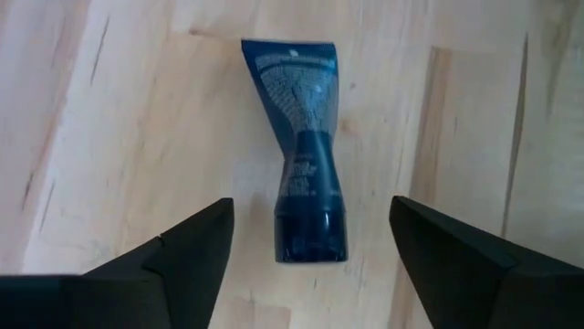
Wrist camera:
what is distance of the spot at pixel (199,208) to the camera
That's 14.3cm.

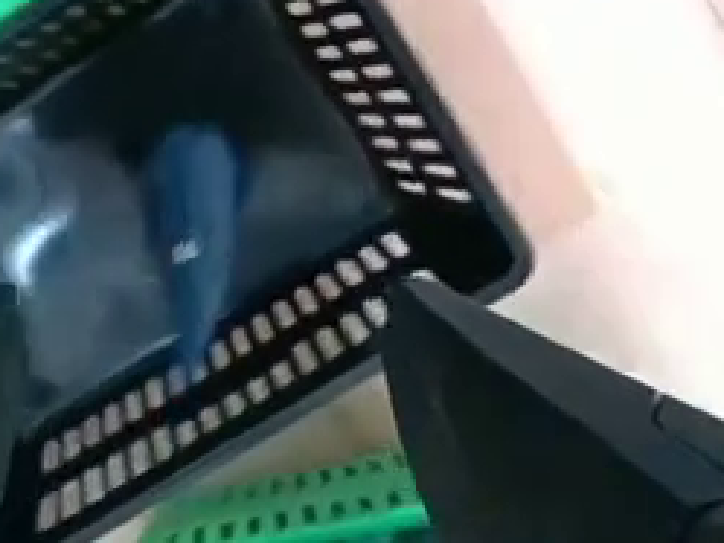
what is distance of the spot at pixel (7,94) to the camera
That's 23.1cm.

